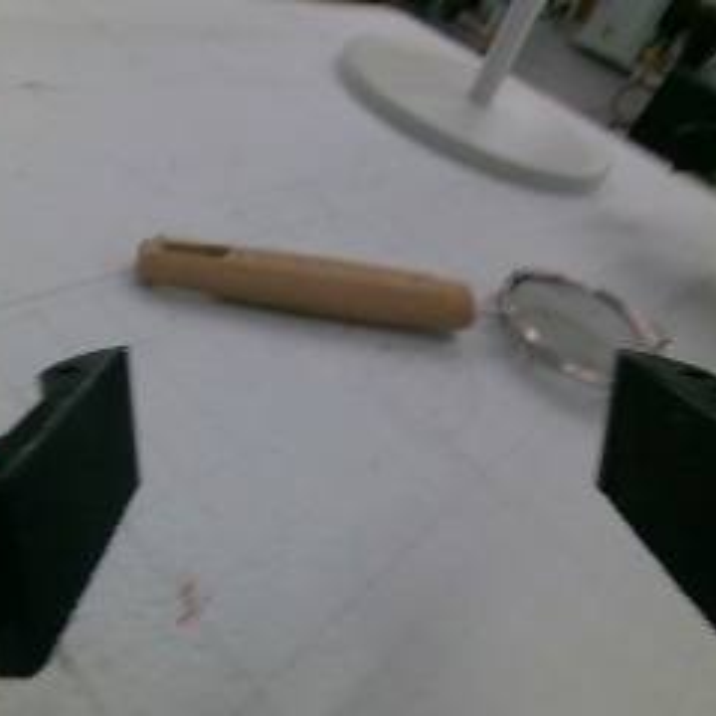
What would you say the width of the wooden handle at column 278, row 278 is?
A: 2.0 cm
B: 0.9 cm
A
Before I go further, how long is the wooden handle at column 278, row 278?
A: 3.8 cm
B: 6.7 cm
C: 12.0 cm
C
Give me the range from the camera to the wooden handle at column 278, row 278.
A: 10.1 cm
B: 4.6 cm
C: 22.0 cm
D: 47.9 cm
C
